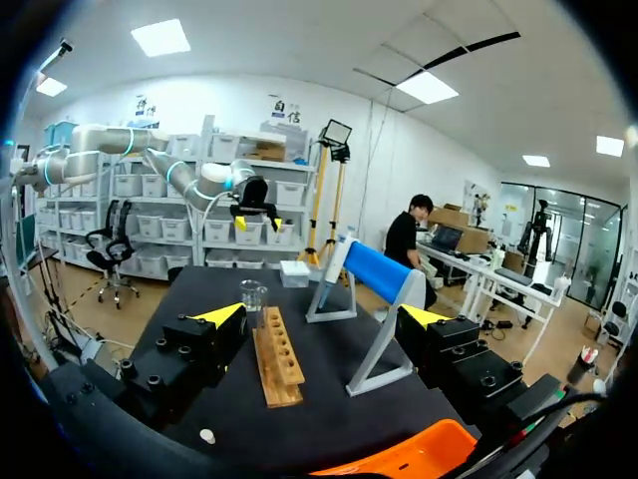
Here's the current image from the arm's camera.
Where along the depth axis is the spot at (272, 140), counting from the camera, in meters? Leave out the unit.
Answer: 1.95
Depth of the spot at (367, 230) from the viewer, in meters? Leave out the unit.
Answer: 2.95
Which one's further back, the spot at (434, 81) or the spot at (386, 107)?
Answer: spot at (386, 107)
